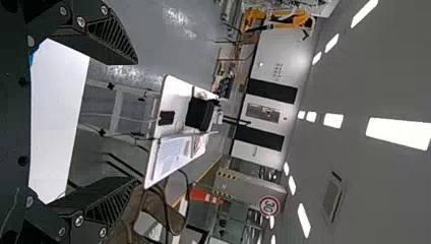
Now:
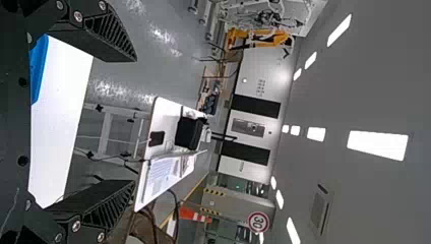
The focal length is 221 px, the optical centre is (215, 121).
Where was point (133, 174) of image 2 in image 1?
[145, 153]
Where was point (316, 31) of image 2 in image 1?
[340, 11]
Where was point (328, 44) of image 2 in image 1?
[352, 25]
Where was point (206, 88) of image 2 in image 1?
[221, 71]
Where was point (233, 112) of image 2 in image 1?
[248, 96]
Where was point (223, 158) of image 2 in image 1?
[236, 142]
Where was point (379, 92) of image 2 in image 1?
[406, 76]
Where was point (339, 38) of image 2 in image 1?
[364, 18]
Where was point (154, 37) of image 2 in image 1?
[167, 16]
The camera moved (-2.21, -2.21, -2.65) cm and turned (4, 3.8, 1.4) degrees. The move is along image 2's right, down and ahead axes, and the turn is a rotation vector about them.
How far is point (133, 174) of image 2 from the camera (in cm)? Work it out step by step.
Match in image 1: (145, 153)
Lens distortion: small
Without the rotation = (145, 153) rotated by (-4, -3.8, -1.4) degrees = (128, 172)
Disparity in x = 128 - 133 = -5 px, too small to triangulate
Estimated depth ~ 249.1 cm
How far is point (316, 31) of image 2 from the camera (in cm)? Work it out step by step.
Match in image 1: (340, 11)
Lens distortion: small
Without the rotation = (340, 11) rotated by (-4, -3.8, -1.4) degrees = (316, 30)
Disparity in y = 30 - 31 = -1 px, too small to triangulate
Estimated depth ~ 759.3 cm
